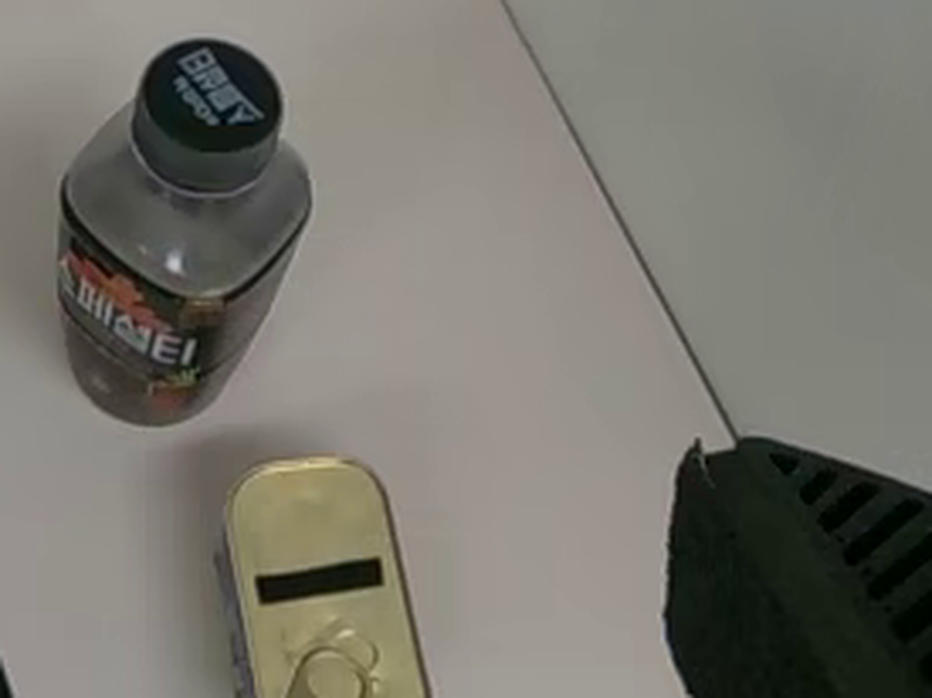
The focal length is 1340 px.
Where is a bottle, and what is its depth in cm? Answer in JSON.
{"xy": [184, 201], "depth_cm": 37.1}
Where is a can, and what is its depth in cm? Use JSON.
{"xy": [327, 652], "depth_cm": 42.8}
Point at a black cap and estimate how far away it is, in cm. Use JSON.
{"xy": [208, 106], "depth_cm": 35.9}
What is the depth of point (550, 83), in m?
0.60
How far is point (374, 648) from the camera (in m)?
0.43
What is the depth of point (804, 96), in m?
0.47
